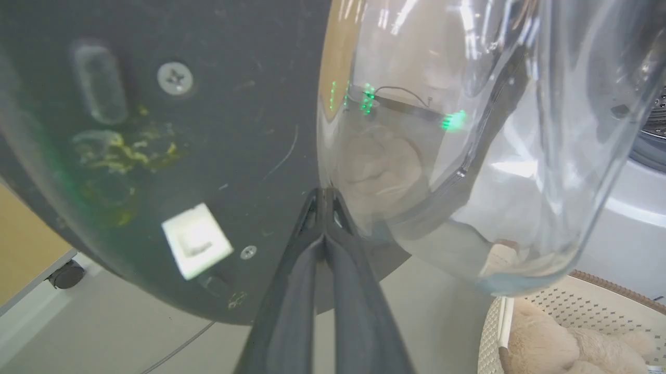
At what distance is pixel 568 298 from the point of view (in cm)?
41.3

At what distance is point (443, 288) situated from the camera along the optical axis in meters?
0.55

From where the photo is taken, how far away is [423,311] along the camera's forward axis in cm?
51.7

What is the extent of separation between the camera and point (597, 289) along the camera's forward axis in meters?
0.39

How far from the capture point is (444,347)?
466 mm

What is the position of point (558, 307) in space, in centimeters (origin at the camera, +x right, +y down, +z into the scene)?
(40.5, 22.6, 42.8)

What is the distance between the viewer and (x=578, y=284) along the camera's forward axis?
1.301ft

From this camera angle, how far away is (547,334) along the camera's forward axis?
371 millimetres

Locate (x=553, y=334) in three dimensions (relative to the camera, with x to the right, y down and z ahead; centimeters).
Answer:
(34.3, 23.7, 36.9)

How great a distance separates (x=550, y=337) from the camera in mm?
365

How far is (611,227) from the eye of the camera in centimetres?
40.0
